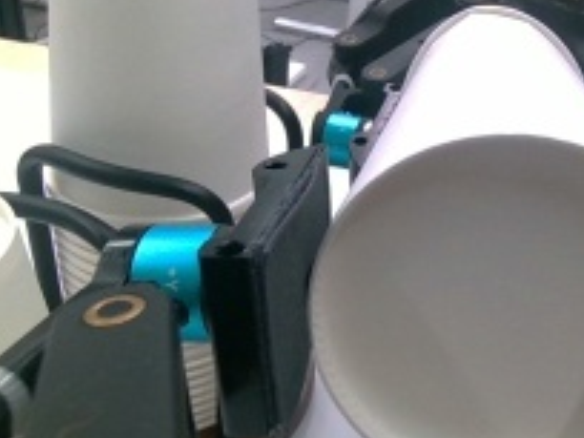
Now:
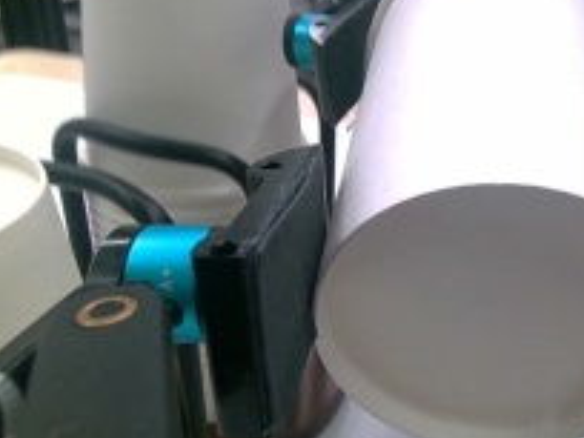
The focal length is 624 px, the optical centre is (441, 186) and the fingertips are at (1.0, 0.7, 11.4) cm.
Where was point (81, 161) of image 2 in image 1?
[47, 189]
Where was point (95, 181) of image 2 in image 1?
[62, 214]
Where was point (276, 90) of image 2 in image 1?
[245, 119]
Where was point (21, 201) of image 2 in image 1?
out of view
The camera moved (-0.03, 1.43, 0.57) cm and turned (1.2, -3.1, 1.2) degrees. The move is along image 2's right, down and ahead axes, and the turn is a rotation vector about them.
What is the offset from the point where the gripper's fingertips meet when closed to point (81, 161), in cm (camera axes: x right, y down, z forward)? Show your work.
Same point in image 1: (47, 189)
Lens distortion: small
Corrected for the turn = (47, 189) rotated by (-1.2, 3.1, -1.2) degrees = (93, 209)
Shift in y = 209 - 161 = 48 px
Pixels from centre = 209 - 186 = 23 px
Depth = (focal length × move down - pixels from centre × move ahead) / shift = (624 × 1.43 - 23 × 0.57) / 48 = (892.32 - 13.11) / 48 = 879.21 / 48 = 18.3 cm
Right of the camera = (x - centre x) × depth / focal length = (81 - 441) × 18.3 / 624 = -10.6 cm
Down from the camera = (y - centre y) × depth / focal length = (161 - 186) × 18.3 / 624 = -0.7 cm
From the fingertips = (right, down, depth) - fingertips = (-10.6, -0.7, 18.3) - (1.0, 0.7, 11.4) = (-11.6, -1.4, 6.9) cm
Would the fingertips close on that exact spot? no
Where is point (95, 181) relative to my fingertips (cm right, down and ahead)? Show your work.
Same point in image 1: (62, 214)
Lens distortion: small
Corrected for the turn = (62, 214) rotated by (-1.2, 3.1, -1.2) degrees = (107, 233)
Shift in y = 233 - 181 = 52 px
Pixels from centre = 233 - 186 = 47 px
Depth = (focal length × move down - pixels from centre × move ahead) / shift = (624 × 1.43 - 47 × 0.57) / 52 = (892.32 - 26.79) / 52 = 865.53 / 52 = 16.6 cm
Right of the camera = (x - centre x) × depth / focal length = (95 - 441) × 16.6 / 624 = -9.2 cm
Down from the camera = (y - centre y) × depth / focal length = (181 - 186) × 16.6 / 624 = -0.1 cm
From the fingertips = (right, down, depth) - fingertips = (-9.2, -0.1, 16.6) - (1.0, 0.7, 11.4) = (-10.2, -0.8, 5.2) cm
Would the fingertips close on that exact spot? no
